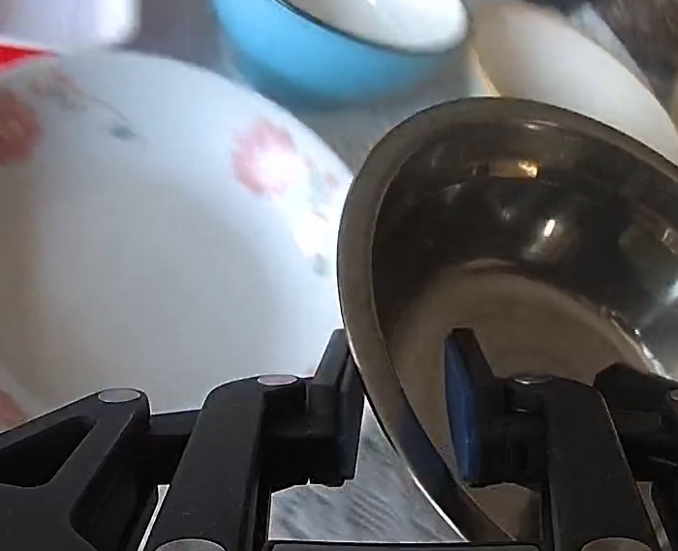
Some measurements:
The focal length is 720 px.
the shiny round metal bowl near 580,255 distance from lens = 8.4 in
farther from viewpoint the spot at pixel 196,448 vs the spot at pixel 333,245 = The spot at pixel 333,245
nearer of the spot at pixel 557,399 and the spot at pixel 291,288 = The spot at pixel 557,399
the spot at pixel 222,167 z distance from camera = 12.0 in
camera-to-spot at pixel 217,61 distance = 14.7 in
